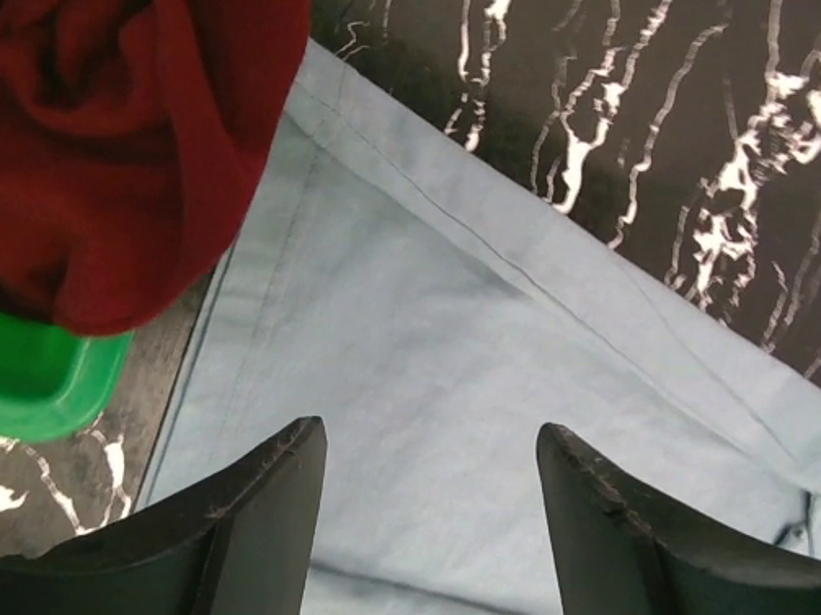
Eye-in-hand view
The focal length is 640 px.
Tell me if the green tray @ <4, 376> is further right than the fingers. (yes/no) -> no
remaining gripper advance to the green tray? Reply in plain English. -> Measured along the approach axis, the fingertips are short of the green tray by 1.6 centimetres.
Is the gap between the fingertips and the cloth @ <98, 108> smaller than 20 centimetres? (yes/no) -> yes
